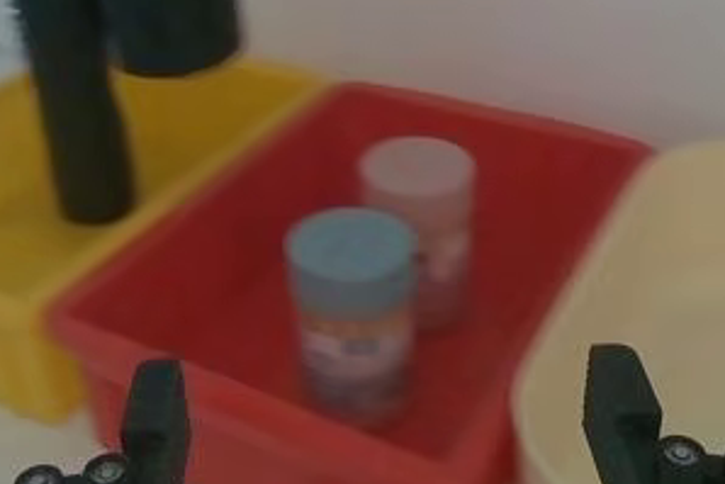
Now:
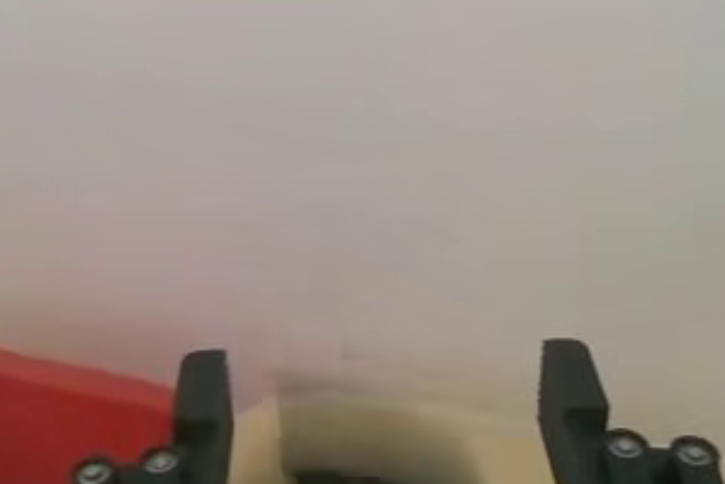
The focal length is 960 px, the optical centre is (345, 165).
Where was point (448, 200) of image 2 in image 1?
out of view
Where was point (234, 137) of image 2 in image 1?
out of view
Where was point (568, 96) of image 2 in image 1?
out of view
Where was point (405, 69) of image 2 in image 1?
out of view
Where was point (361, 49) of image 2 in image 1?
out of view
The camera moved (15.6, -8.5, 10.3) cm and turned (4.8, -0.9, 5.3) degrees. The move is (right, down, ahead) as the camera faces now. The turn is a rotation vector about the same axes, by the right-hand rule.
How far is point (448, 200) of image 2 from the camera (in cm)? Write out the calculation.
Match in image 1: out of view, so can't triangulate
Depth ≈ 35.7 cm
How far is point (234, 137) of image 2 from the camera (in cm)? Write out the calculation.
Match in image 1: out of view, so can't triangulate
Depth ≈ 39.2 cm
